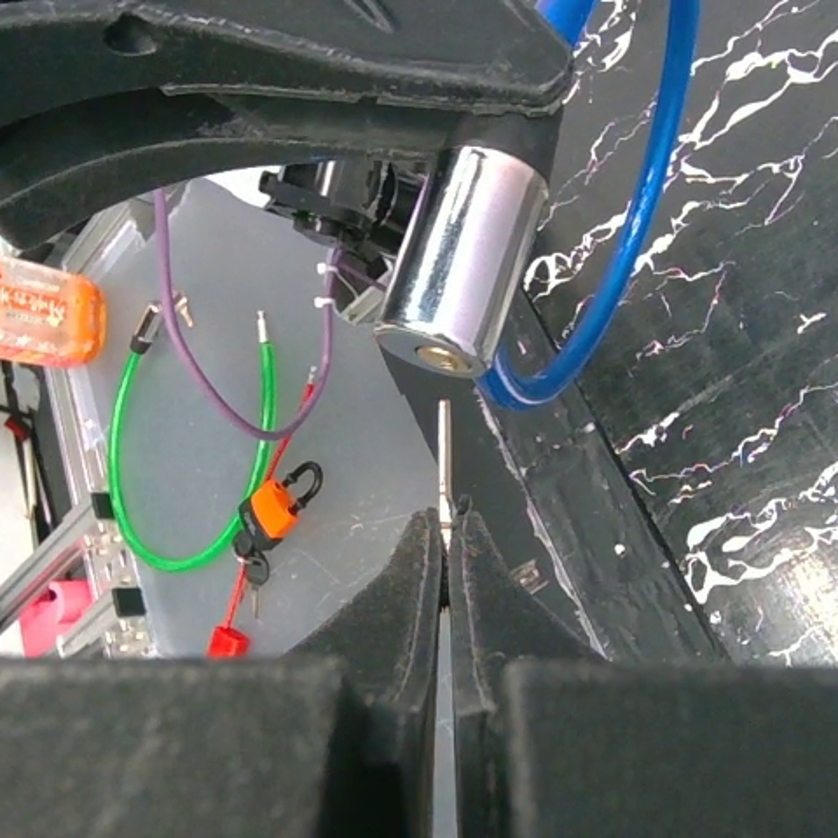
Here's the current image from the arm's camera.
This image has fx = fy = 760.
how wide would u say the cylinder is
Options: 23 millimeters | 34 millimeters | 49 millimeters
23 millimeters

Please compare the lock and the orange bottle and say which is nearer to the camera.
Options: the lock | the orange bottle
the lock

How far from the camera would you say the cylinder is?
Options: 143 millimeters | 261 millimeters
143 millimeters

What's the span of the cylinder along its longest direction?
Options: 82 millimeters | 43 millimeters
43 millimeters

